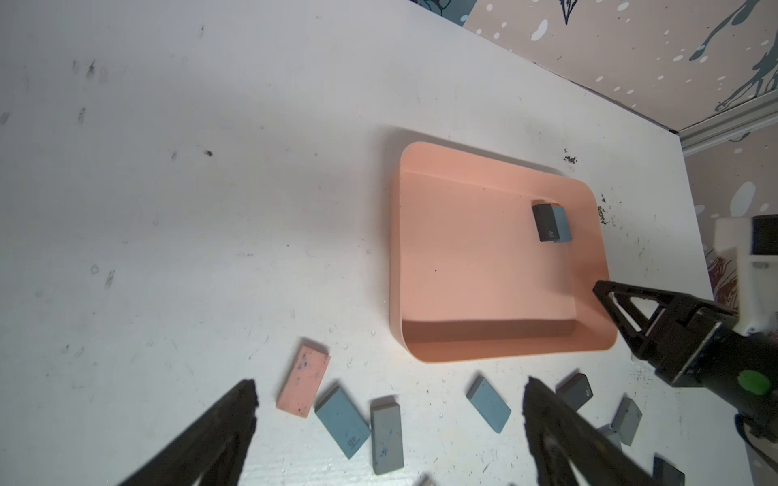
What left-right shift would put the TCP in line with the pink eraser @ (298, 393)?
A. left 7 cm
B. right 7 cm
A
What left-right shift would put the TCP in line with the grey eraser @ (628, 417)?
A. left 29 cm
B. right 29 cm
B
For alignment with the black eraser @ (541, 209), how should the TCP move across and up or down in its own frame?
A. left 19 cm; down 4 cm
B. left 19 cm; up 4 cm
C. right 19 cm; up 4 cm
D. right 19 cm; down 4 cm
D
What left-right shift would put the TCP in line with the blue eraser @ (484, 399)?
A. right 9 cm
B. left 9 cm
A
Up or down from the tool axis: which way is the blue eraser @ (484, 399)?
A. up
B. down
B
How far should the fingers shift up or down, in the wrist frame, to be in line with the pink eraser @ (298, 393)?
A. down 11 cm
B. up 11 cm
A
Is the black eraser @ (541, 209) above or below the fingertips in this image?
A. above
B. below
A
